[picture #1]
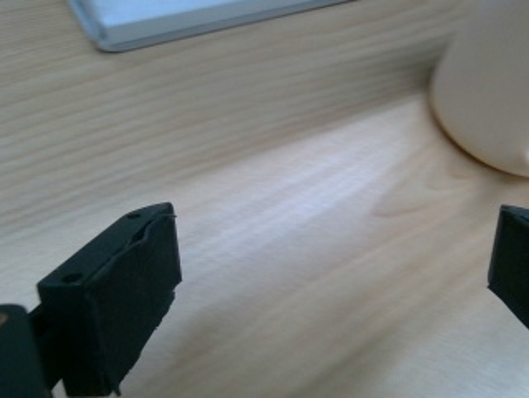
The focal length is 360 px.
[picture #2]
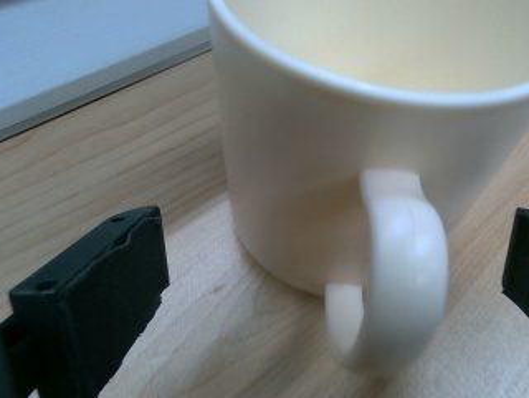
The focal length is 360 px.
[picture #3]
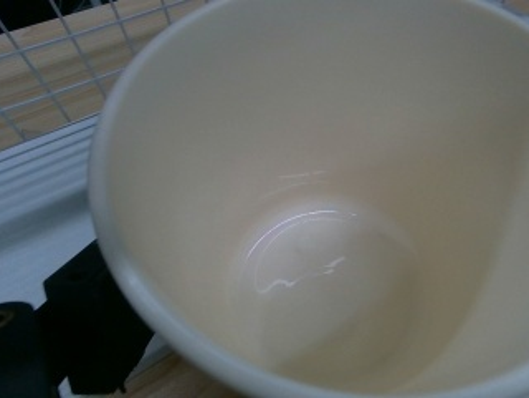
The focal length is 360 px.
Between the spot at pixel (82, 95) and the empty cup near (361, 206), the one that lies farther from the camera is the spot at pixel (82, 95).
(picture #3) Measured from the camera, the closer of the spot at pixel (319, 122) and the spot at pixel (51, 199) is the spot at pixel (319, 122).
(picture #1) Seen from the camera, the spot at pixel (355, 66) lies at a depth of 19.6cm.
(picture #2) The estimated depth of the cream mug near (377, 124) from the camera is 5.9cm.
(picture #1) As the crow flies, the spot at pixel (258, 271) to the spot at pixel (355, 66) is 13.0cm.
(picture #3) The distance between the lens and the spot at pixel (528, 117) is 7.9cm.
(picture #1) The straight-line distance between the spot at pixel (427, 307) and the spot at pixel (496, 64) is 10.1cm.
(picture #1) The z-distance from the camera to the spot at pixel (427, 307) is 12.5cm.
